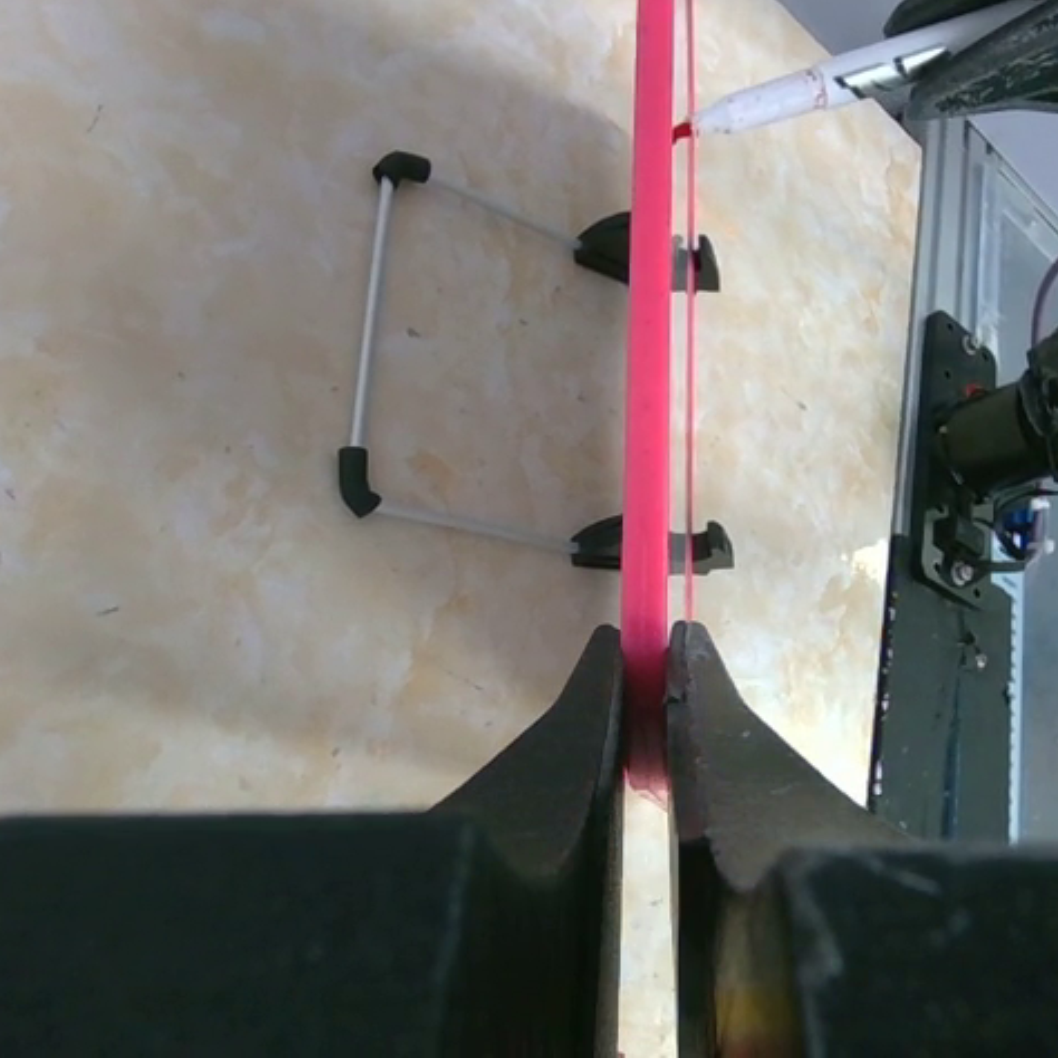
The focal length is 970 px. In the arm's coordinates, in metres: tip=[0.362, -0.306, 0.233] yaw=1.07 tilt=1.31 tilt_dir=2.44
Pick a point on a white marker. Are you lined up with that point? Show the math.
White marker: at (882, 65)
Spot straight below the gripper: (256, 775)
Gap right in the picture ≈ 0.043 m
Gap up in the picture ≈ 0.126 m
Picture right, in the arm's axes = (cos(yaw), sin(yaw)) = (cos(1.07), sin(1.07)) = (0.480, 0.877)
Picture up, in the arm's axes = (-sin(yaw), cos(yaw)) = (-0.877, 0.480)
Move = gap right · picture right + gap up · picture up = 0.043 · (0.480, 0.877) + 0.126 · (-0.877, 0.480) = (-0.090, 0.098) m
Goal = tip + move = (0.362, -0.306) + (-0.090, 0.098) = (0.272, -0.208) m
Distance to move = √((-0.090)² + 0.098²) = 0.133 m
Lined up (within 0.02 m)? 0.133 ≥ 0.02, so no
